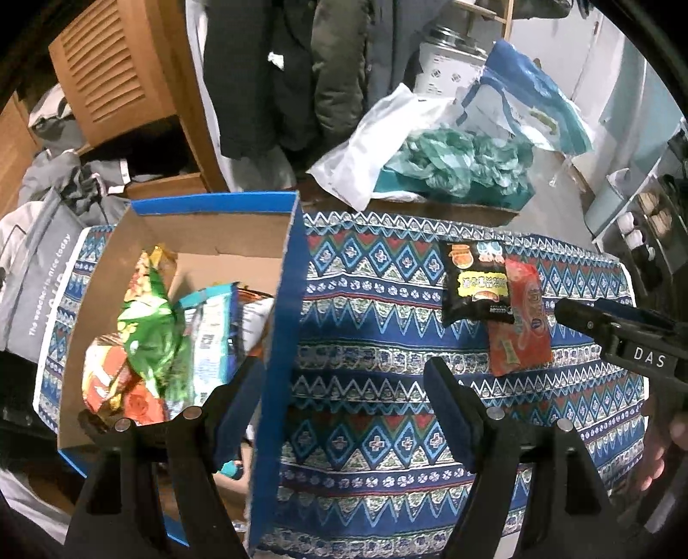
<question>Distance of the surface at <368, 466> from the lens in inches? Just the number.</question>
<answer>8.2</answer>
<question>What depth would a depth sensor at the camera report for the surface at <447, 493> in inches? Just the number.</question>
<answer>7.7</answer>
<question>The surface at <136, 290> from the surface at <202, 173>, distance in inches? Just the number.</question>
<answer>22.7</answer>
